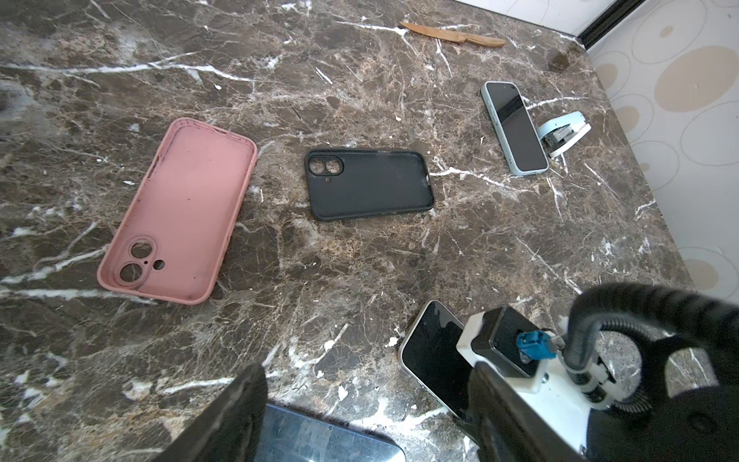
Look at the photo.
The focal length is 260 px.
Which sideways direction, as seen in the image, moves the gripper toward the pink case at (183, 209)? Answer: left
The black phone case at (381, 183) is the target. Which way does the pink case at (183, 209) have to move in the image to reach it, right or left? Answer: right
